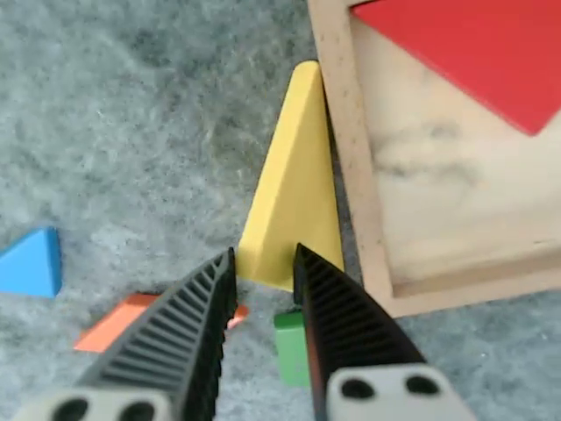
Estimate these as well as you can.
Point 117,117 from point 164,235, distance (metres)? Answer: Straight line: 0.059 m.
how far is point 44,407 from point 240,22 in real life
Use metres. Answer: Best guess: 0.138 m.
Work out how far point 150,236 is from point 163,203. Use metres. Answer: Straight line: 0.020 m.
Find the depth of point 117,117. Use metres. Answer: 0.168 m or so.
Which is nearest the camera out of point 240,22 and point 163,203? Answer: Point 240,22 is in front.
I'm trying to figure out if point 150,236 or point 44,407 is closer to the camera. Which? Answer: Point 44,407 is in front.
